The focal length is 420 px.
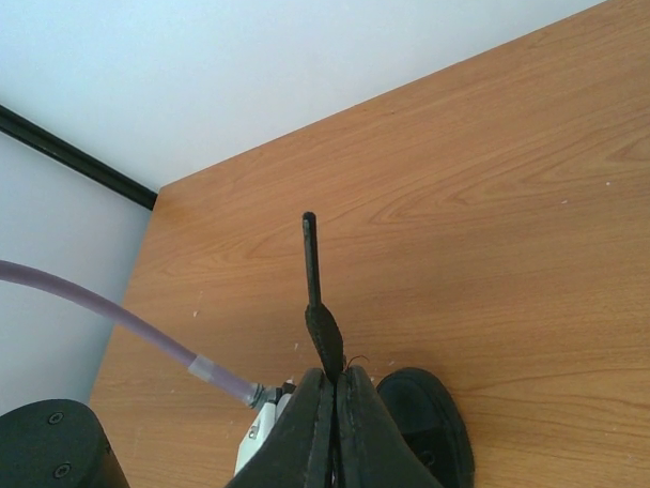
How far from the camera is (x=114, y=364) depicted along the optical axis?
2.217 ft

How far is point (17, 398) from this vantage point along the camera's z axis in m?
0.646

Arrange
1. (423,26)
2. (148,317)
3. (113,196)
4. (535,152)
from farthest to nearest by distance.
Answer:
(113,196)
(148,317)
(423,26)
(535,152)

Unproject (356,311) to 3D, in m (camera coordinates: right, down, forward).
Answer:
(0.034, 0.072, 0.446)

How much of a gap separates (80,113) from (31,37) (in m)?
0.145

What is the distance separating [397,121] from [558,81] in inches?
7.27

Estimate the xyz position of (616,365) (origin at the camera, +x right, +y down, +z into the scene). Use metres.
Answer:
(0.208, 0.087, 0.294)

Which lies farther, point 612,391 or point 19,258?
point 19,258

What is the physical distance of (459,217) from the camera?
0.420 m

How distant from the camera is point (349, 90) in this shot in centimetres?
57.2

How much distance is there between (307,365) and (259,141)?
1.297 feet

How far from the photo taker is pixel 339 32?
49.3 cm

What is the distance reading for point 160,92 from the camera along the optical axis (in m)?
0.614

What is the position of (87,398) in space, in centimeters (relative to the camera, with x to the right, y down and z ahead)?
(-41.2, 26.7, 72.5)

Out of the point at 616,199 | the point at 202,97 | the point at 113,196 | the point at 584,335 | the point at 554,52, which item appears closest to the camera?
the point at 584,335

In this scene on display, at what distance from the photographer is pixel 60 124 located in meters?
0.708

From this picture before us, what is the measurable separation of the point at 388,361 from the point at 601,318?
0.595 feet

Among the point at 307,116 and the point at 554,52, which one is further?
the point at 307,116

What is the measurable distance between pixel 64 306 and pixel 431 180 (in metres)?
0.650

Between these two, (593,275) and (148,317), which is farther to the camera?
(148,317)

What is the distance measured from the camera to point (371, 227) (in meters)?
0.483

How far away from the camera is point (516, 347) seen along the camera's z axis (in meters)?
0.338

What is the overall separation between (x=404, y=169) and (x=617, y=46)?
0.236 meters
